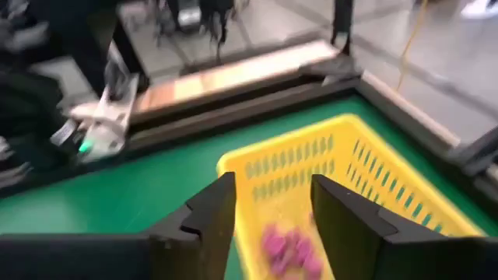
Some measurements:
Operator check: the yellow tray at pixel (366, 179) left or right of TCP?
right
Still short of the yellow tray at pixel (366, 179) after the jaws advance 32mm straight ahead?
yes
